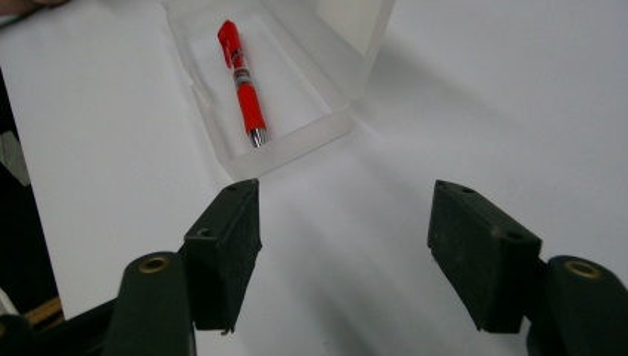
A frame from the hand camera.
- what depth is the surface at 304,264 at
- 14.1 centimeters
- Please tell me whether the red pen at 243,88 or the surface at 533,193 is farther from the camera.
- the red pen at 243,88
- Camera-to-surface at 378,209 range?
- 14.9 centimeters
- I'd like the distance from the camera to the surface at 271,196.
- 16.4 centimeters
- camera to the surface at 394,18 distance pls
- 22.9 centimeters
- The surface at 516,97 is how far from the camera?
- 17.0 centimeters
